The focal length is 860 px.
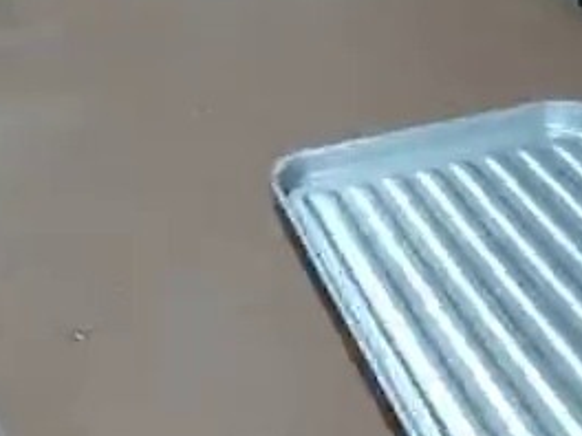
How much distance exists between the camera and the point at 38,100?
593 mm

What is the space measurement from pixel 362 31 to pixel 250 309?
31.5 centimetres

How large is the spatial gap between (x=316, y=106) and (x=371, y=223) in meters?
0.14

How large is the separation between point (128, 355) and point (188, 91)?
25.7 centimetres

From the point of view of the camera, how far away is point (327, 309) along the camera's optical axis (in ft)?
1.31

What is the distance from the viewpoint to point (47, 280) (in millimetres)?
426

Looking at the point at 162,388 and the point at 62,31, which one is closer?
the point at 162,388

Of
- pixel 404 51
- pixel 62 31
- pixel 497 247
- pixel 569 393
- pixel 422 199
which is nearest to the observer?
pixel 569 393

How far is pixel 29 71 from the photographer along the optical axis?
632mm

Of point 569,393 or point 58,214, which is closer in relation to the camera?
point 569,393

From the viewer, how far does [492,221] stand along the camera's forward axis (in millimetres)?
446

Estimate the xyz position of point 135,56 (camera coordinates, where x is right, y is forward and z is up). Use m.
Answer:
(-0.116, 0.641, 0.119)

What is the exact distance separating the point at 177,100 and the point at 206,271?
19.1 cm

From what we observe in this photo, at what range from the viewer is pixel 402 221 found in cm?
44.8

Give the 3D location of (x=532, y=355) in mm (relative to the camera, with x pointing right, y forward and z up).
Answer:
(101, 367, -59)

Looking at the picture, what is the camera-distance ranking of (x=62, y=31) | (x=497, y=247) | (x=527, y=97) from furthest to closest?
(x=62, y=31) → (x=527, y=97) → (x=497, y=247)

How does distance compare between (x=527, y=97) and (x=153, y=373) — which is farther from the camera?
(x=527, y=97)

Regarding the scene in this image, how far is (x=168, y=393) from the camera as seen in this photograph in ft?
1.18

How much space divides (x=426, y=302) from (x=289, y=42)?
0.30 meters

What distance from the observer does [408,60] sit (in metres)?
0.61

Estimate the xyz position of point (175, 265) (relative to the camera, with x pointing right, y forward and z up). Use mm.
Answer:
(-59, 432, -24)

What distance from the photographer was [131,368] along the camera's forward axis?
14.59 inches

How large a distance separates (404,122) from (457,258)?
13.8 cm
